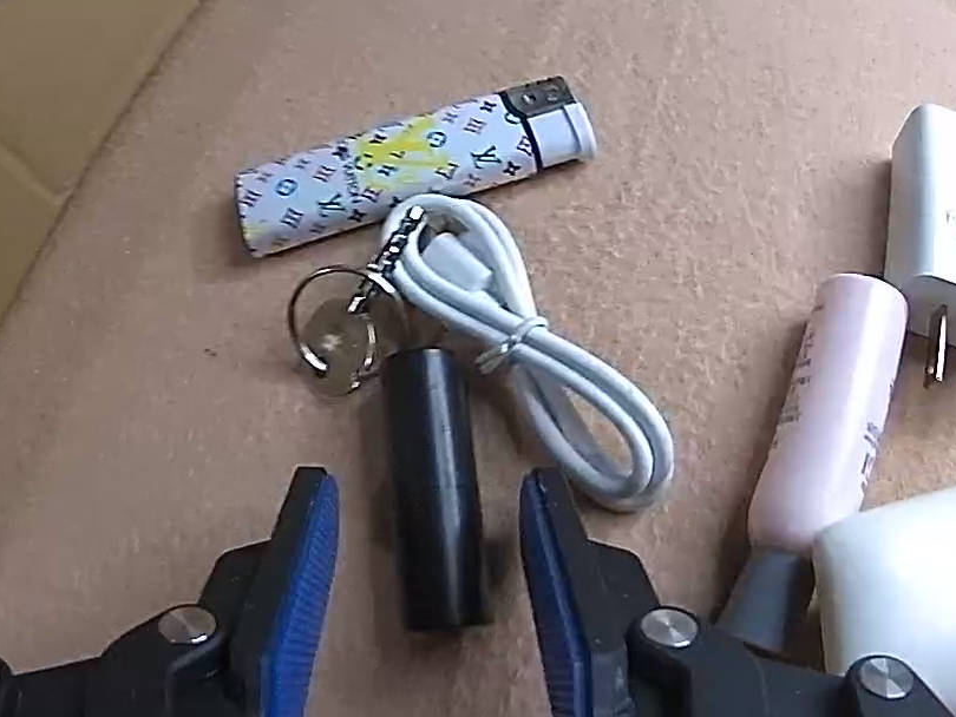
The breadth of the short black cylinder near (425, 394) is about 1.5 centimeters.
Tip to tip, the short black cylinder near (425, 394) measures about 5.1 centimeters.
